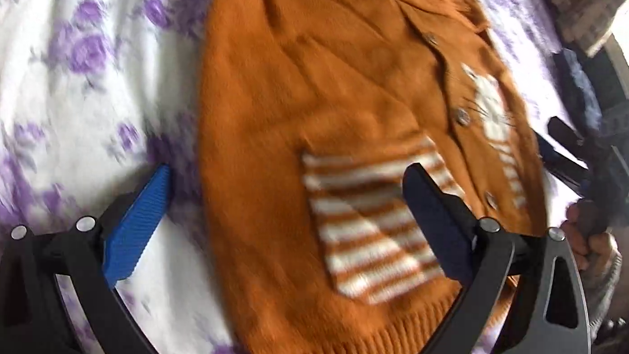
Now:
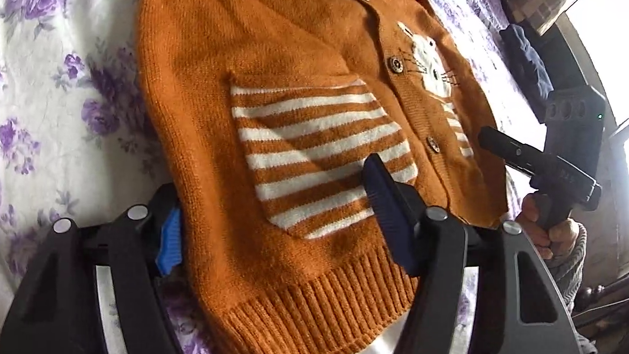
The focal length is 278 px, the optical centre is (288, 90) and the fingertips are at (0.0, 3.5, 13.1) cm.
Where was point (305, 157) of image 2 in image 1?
[373, 226]
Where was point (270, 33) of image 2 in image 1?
[343, 91]
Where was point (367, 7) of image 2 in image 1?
[435, 51]
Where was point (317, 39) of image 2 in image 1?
[388, 94]
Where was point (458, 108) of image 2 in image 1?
[514, 152]
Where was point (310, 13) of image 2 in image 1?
[381, 65]
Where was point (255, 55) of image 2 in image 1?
[328, 120]
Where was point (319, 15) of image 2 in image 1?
[390, 66]
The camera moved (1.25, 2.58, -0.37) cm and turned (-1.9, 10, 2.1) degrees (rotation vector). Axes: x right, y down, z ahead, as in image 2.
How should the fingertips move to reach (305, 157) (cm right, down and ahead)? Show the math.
In image 1: (373, 226)
Lens distortion: too large to triangulate
Depth ≈ 11.3 cm
Right of the camera = (x − centre x) × depth / focal length = (305 − 288) × 11.3 / 278 = 0.7 cm
Down from the camera = (y − centre y) × depth / focal length = (157 − 90) × 11.3 / 278 = 2.7 cm
Offset = (right, down, depth) − fingertips = (0.7, 2.7, 11.3) − (0.0, 3.5, 13.1) = (0.7, -0.8, -1.8) cm
Between the fingers? maybe
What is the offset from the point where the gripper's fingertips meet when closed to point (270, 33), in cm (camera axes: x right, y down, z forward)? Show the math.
In image 1: (343, 91)
Lens distortion: small
Corrected for the turn = (343, 91) rotated by (1.9, -10, -2.1) degrees = (294, 81)
Parallax in y = 81 − 33 = 48 px
Pixels from centre = 81 − 90 = -9 px
Depth = (focal length × move down − pixels from centre × move ahead) / parallax = (278 × 2.58 − (-9) × (-0.37)) / 48 = (717.24 − 3.33) / 48 = 713.91 / 48 = 14.9 cm
Right of the camera = (x − centre x) × depth / focal length = (270 − 288) × 14.9 / 278 = -1.0 cm
Down from the camera = (y − centre y) × depth / focal length = (33 − 90) × 14.9 / 278 = -3.1 cm
Offset = (right, down, depth) − fingertips = (-1.0, -3.1, 14.9) − (0.0, 3.5, 13.1) = (-1.0, -6.6, 1.8) cm
Between the fingers? no
